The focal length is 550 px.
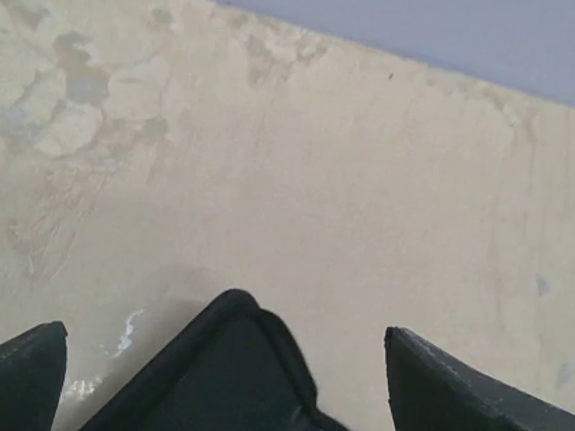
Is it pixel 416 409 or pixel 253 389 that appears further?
pixel 253 389

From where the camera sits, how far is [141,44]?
1.138ft

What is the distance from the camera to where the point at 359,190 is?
1.287 feet

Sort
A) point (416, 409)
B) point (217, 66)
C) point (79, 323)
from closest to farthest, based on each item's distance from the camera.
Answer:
point (416, 409) → point (79, 323) → point (217, 66)

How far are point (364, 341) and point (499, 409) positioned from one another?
0.899ft

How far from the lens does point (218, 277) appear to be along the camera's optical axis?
32.4 centimetres

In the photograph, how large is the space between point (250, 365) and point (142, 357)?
0.197 ft

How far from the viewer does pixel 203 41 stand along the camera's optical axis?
0.37m

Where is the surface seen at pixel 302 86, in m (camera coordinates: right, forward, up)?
(0.010, 0.397, 0.091)

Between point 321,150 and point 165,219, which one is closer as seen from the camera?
point 165,219

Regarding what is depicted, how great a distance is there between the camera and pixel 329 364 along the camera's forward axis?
34.0cm

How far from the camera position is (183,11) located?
0.37m

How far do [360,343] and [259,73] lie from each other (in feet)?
0.64

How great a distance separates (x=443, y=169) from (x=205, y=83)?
19.7 cm

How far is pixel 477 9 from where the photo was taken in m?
0.41

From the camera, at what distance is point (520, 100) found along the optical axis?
50.7 cm

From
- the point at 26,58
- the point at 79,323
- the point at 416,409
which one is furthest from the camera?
the point at 26,58

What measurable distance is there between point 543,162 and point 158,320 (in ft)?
1.21

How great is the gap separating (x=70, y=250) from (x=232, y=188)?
10.6cm

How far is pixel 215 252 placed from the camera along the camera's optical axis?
32.8cm

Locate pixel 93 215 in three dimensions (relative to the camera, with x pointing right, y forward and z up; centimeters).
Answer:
(-10.8, 30.1, 0.0)

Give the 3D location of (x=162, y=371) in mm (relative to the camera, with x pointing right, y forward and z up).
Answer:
(-57, 244, -72)

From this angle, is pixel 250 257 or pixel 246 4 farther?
pixel 246 4
